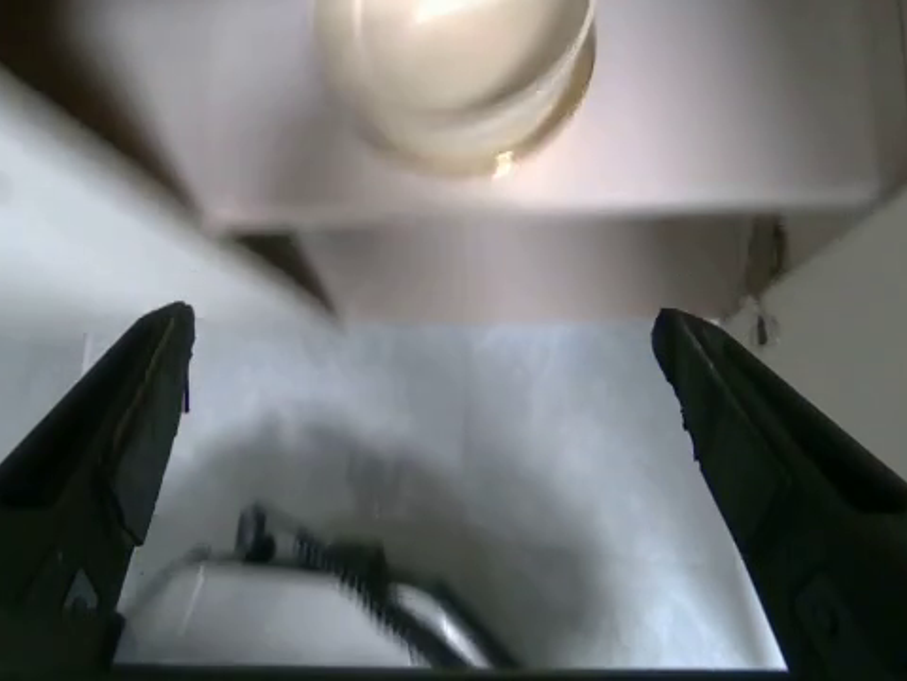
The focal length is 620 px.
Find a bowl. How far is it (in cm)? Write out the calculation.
Location: (452, 65)
Edges: (333, 88), (586, 88)
Size in pixels = 586 - 333 = 253 px
Actual size ≈ 13.5 cm
Depth = focal length * actual size / size in pixels = 620 * 13.5 / 253 = 33.1 cm
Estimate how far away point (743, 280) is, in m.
0.51
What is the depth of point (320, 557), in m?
0.52
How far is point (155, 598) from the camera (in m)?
0.55
